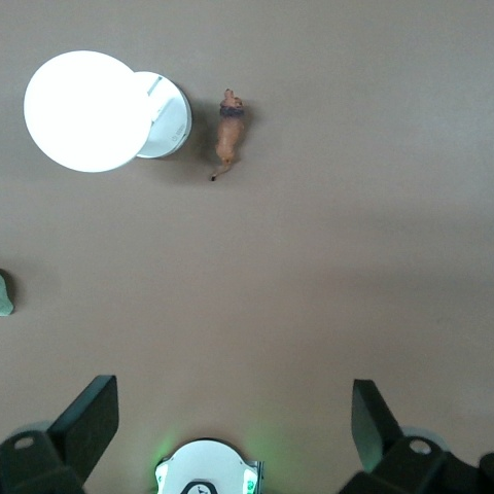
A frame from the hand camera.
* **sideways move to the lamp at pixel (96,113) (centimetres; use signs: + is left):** +14.9
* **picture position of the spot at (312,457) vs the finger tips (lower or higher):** lower
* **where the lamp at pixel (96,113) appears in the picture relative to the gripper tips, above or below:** above
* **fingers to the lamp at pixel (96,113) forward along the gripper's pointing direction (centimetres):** 23.5
